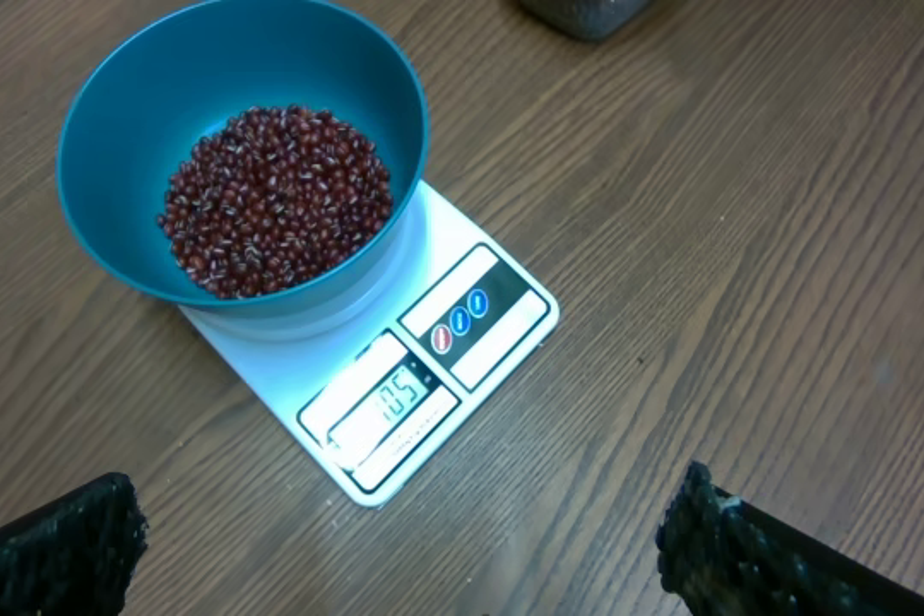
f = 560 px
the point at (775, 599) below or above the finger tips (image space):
below
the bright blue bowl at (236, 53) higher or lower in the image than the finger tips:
higher
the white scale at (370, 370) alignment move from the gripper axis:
left 2 cm; down 9 cm
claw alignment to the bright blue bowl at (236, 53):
left 9 cm; up 7 cm
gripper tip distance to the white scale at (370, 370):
20 cm
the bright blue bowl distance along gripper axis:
26 cm
